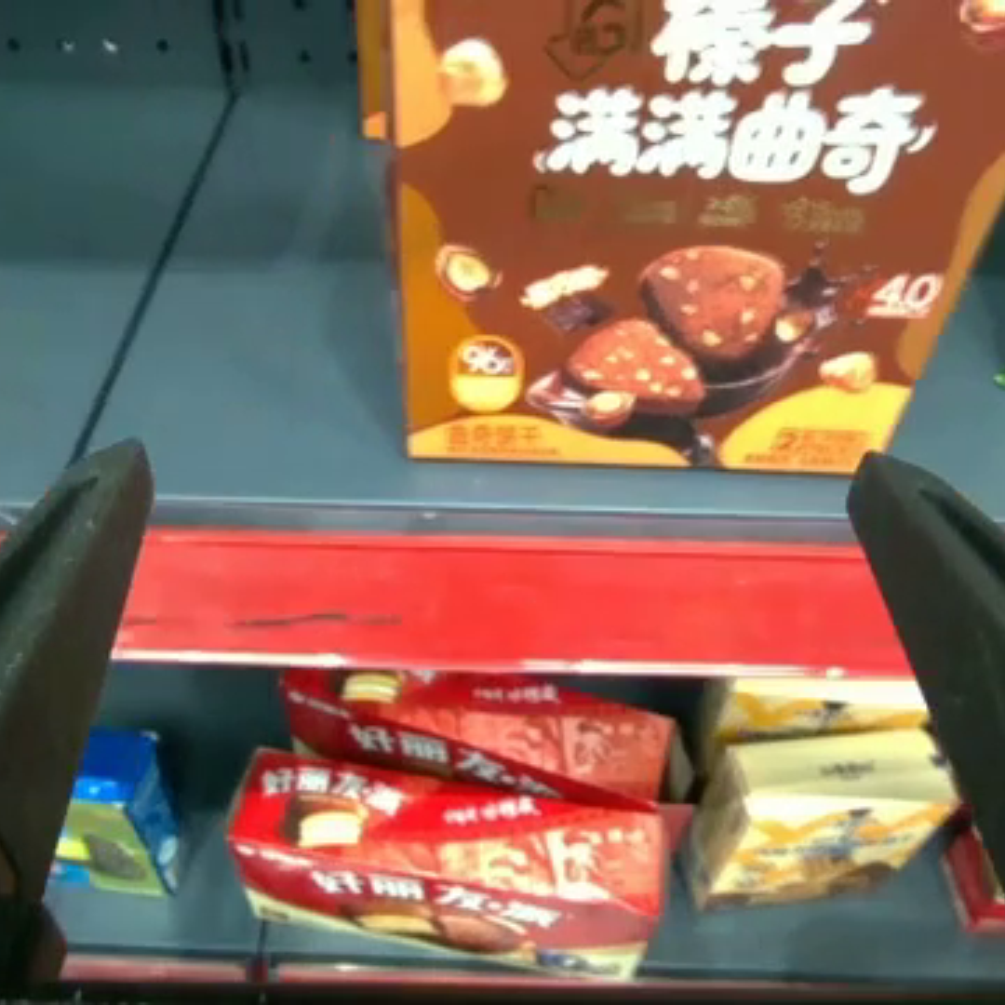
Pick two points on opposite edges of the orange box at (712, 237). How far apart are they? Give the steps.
Physical span ≈ 14.5 cm
Edge pixels: (397, 237), (989, 237)
Apparent span = 989 - 397 = 592 px
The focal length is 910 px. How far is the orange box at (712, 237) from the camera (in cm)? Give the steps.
Depth = focal length · physical span / apparent span = 910 · 14.5 / 592 = 22.3 cm
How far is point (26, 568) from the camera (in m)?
0.096
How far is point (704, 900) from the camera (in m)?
0.594
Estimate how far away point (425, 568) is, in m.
0.266
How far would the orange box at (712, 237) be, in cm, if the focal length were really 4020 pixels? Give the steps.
Depth = focal length · physical span / apparent span = 4020 · 14.5 / 592 = 98.5 cm
